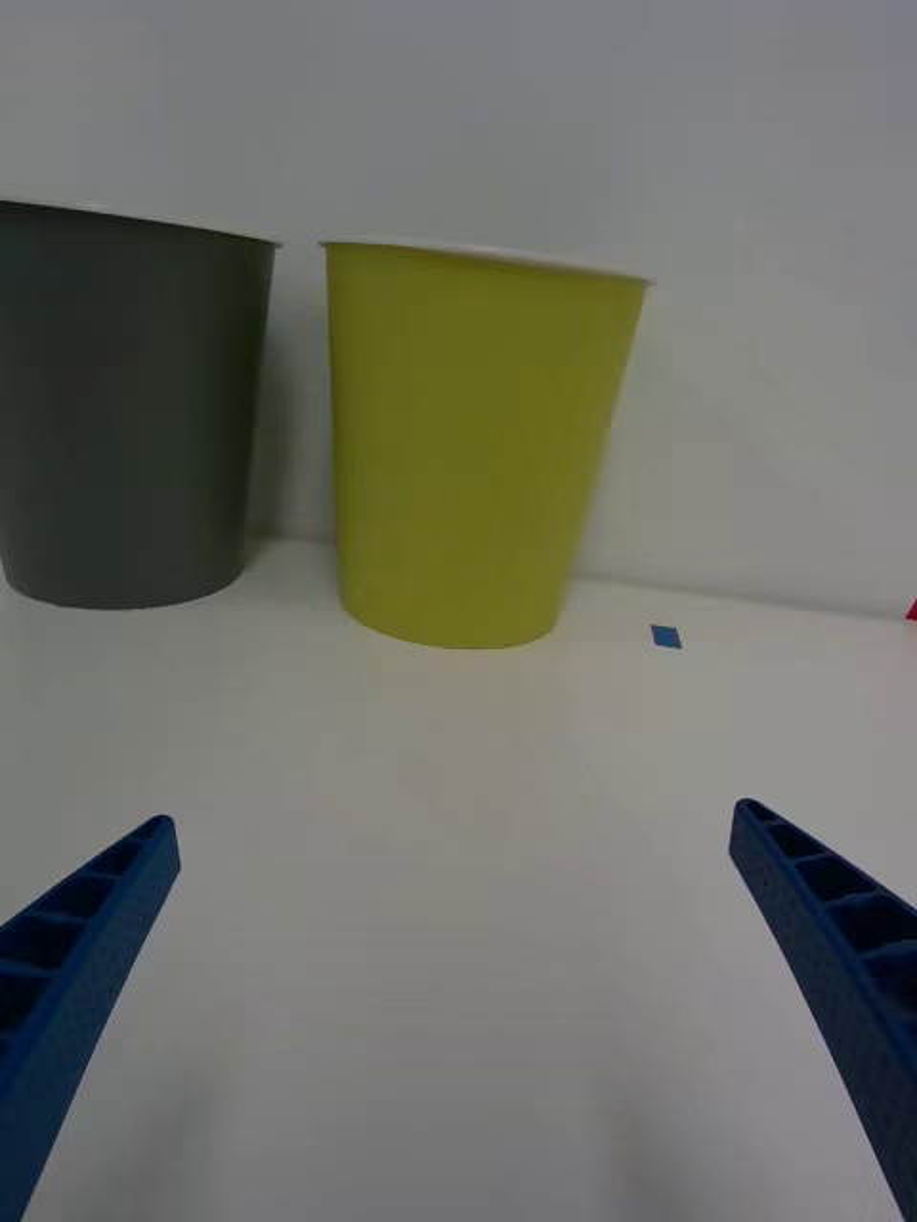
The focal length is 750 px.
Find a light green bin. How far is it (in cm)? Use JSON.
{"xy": [476, 449], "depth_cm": 42.1}
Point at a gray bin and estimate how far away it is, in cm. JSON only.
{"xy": [132, 432], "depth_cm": 42.9}
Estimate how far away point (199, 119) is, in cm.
50.9
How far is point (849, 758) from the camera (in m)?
0.405
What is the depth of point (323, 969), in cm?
24.3
